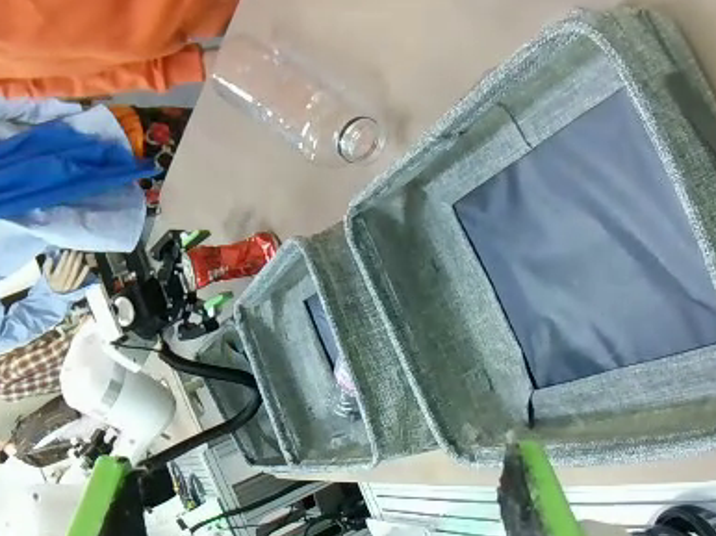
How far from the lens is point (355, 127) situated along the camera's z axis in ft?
1.854

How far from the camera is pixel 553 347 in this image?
1.585 feet

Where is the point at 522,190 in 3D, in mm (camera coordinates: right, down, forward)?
(115, -55, 459)

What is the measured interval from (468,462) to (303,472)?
0.306 m

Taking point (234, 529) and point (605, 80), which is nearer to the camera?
point (605, 80)

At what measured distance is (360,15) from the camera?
0.561 m

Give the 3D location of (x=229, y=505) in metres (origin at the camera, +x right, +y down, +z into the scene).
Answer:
(-0.442, 0.829, 2.205)

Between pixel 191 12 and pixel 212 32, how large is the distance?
65 millimetres

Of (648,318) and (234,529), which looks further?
(234,529)

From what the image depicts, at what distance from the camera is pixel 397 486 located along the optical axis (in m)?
1.090

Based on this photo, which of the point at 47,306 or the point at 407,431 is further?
the point at 47,306

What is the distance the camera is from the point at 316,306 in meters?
0.807

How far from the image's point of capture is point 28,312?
53.50 inches

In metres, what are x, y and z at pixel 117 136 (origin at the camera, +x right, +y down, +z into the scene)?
(-0.493, -0.276, 1.306)

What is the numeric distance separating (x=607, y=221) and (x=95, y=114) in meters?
1.160

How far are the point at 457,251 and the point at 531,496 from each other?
42.7 cm

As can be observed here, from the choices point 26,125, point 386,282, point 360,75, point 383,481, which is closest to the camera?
point 386,282

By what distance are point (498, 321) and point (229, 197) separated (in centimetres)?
54.9

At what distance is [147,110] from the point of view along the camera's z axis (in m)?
1.367

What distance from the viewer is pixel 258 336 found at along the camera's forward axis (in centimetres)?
83.8

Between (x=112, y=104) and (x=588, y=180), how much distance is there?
1.170m

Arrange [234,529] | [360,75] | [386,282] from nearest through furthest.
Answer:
1. [386,282]
2. [360,75]
3. [234,529]

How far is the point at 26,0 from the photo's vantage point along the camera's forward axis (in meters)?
0.639
